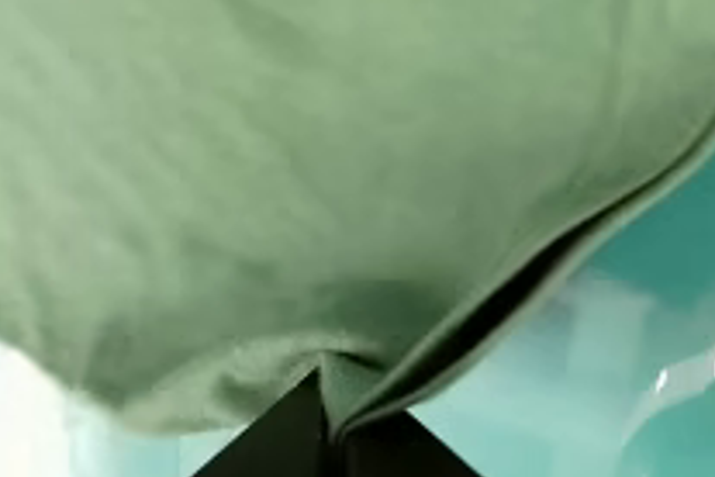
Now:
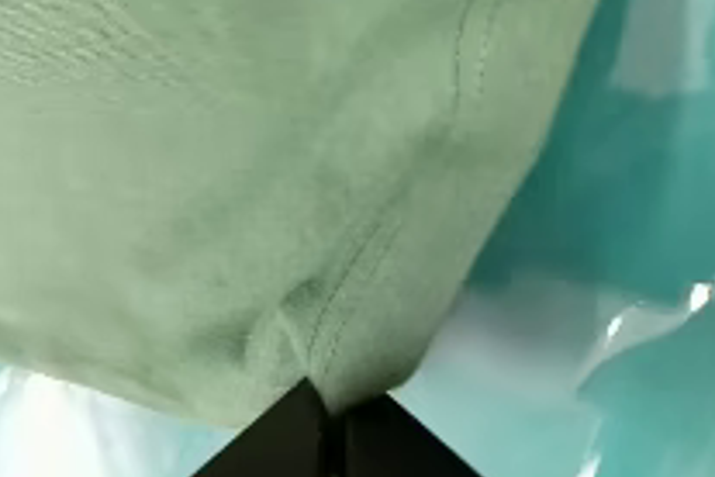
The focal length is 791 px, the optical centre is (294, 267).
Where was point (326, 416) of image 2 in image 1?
on the gripper
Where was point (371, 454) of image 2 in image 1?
on the gripper
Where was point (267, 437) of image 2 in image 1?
on the gripper
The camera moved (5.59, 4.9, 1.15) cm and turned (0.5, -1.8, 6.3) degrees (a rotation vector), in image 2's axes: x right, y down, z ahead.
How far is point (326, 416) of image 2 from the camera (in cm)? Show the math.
Match in image 1: it moves with the camera, so can't triangulate
Depth ~ 14.3 cm
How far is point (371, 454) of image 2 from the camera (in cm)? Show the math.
Match in image 1: it moves with the camera, so can't triangulate
Depth ~ 12.2 cm
